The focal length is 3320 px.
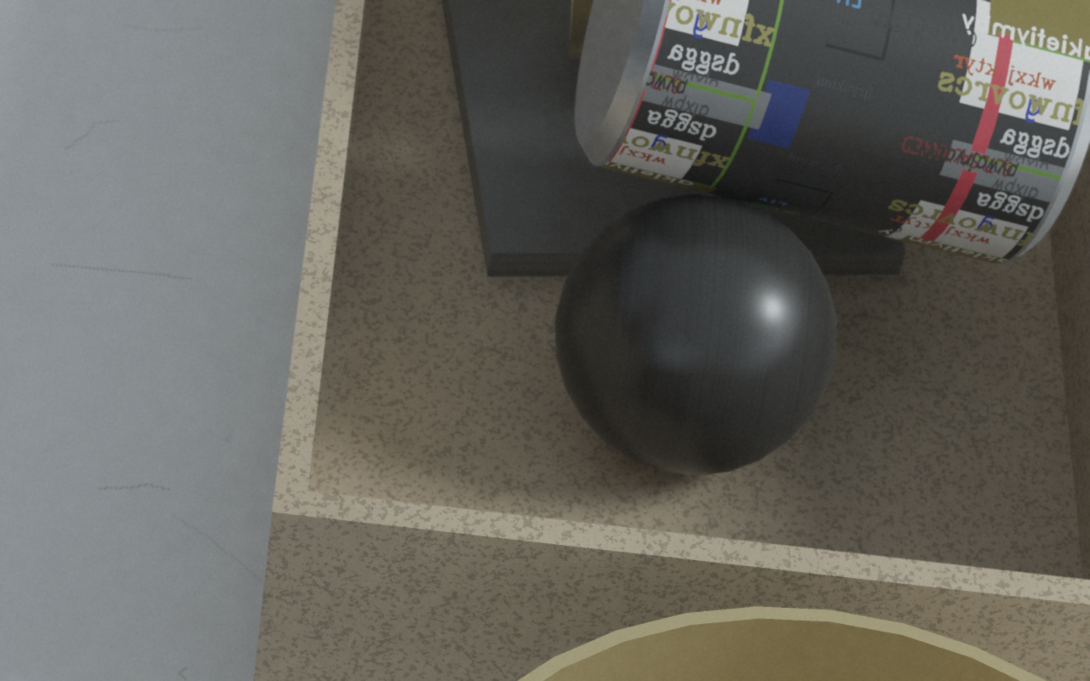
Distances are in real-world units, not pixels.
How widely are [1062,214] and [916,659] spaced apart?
23.5 cm

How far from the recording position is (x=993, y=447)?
32.34 inches

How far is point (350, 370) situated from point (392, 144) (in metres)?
0.082

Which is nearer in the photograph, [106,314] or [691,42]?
[691,42]

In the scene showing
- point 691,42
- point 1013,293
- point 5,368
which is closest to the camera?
point 691,42

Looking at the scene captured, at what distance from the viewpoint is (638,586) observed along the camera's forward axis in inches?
27.40

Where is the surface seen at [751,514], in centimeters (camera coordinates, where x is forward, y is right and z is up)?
(79.6, 4.9, -4.2)

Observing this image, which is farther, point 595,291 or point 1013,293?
point 1013,293

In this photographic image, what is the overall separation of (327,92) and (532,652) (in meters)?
0.146

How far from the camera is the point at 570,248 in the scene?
838 mm

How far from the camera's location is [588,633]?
708mm

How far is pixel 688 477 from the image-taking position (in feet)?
2.629

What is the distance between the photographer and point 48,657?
74.4cm

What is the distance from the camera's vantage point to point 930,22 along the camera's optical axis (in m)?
0.760

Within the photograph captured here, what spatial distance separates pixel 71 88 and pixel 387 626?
0.225 meters

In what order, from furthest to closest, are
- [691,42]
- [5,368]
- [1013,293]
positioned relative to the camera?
1. [1013,293]
2. [5,368]
3. [691,42]

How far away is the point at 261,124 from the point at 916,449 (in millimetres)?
193

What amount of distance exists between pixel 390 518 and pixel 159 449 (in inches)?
4.74

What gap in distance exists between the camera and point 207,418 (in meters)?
0.798

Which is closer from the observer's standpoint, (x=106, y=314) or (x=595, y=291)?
(x=595, y=291)

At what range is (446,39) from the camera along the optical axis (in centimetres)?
89.9

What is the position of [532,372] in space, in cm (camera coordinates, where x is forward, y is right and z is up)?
(81.8, -0.3, -0.8)

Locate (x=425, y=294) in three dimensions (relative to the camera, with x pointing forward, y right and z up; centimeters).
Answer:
(83.2, -3.0, 1.2)
